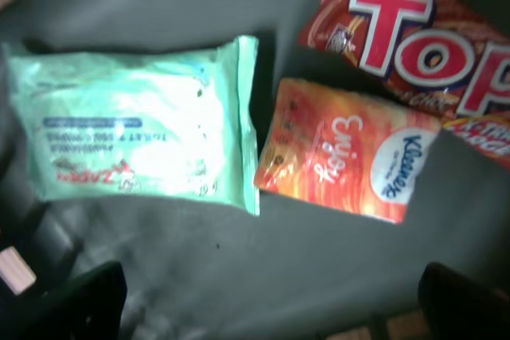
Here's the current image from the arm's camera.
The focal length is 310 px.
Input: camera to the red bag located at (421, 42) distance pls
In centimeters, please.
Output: The depth is 12.8 centimetres.
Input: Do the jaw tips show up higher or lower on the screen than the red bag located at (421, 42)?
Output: The jaw tips are lower in the picture.
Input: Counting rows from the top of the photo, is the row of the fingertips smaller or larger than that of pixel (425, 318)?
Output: The row number is smaller for the fingertips.
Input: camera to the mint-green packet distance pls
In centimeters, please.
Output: The depth is 14.6 centimetres.
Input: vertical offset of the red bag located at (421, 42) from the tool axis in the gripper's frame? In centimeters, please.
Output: In the gripper's frame, the vertical correction needed to align with the red bag located at (421, 42) is 6.4 centimetres up.
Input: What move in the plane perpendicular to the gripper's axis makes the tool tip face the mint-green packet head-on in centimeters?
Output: I'd say 6.3 centimetres to the left and 3.0 centimetres up.
